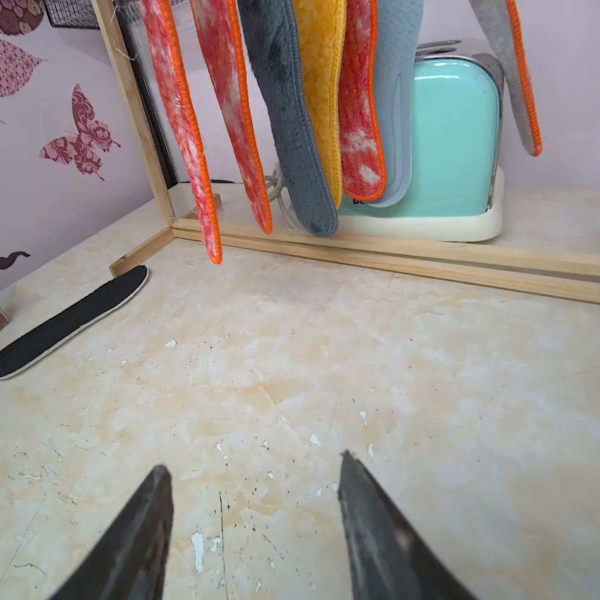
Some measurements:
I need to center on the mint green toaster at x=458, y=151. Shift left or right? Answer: right
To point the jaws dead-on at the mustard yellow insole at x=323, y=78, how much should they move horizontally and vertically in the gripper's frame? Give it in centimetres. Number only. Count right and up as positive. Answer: +5.6, +11.0
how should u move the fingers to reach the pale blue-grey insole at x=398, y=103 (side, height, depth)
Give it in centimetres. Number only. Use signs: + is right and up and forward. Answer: +14.1, +9.2, +31.9
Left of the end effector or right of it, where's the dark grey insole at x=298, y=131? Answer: right
